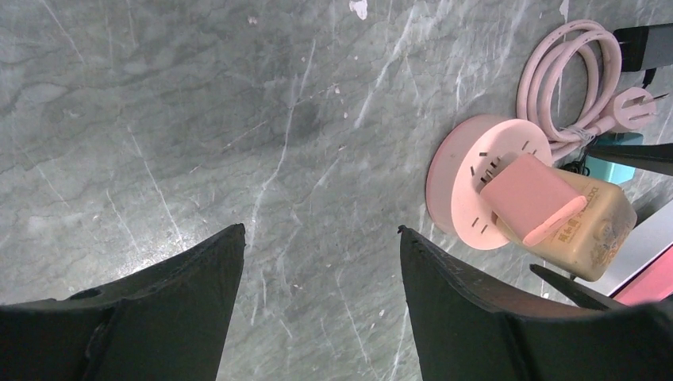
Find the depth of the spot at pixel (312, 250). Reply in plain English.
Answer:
Relative to the camera, the spot at pixel (312, 250) sits at a depth of 236 millimeters.
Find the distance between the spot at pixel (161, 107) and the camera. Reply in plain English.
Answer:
In camera coordinates, the spot at pixel (161, 107) has a depth of 174 millimeters.
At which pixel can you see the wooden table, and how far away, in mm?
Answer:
I'd need a view that shows the wooden table, and this one doesn't.
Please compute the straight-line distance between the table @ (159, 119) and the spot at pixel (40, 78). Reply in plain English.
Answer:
The distance of the table @ (159, 119) from the spot at pixel (40, 78) is about 50 millimeters.
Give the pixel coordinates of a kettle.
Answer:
This image doesn't seem to have a kettle in it.
